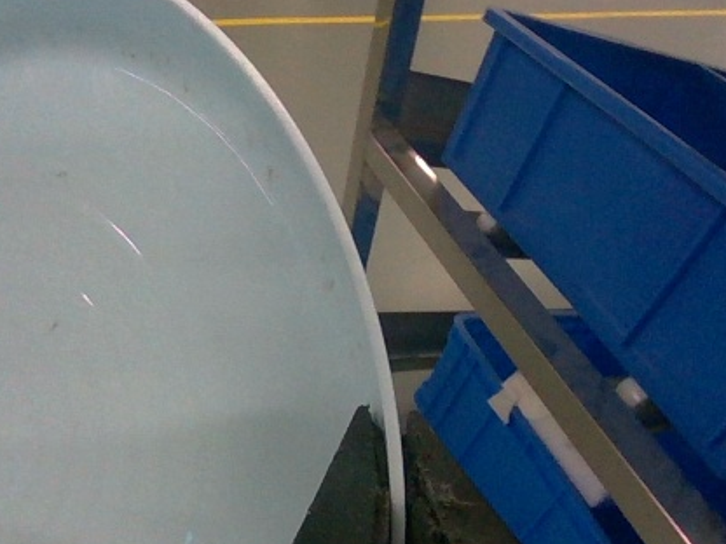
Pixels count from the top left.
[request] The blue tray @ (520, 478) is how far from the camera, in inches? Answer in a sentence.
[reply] The camera sees the blue tray @ (520, 478) at a depth of 33.9 in.
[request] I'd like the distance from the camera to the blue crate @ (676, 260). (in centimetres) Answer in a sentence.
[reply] The distance between the lens and the blue crate @ (676, 260) is 54.4 cm.
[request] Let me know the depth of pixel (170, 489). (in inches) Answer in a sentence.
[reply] Pixel (170, 489) has a depth from the camera of 4.6 in.
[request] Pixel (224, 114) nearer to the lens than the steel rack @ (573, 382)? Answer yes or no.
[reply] Yes
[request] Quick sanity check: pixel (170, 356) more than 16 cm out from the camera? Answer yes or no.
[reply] No
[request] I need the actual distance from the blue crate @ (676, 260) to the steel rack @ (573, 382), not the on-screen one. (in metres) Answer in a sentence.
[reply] The segment joining the blue crate @ (676, 260) and the steel rack @ (573, 382) has a length of 0.124 m.
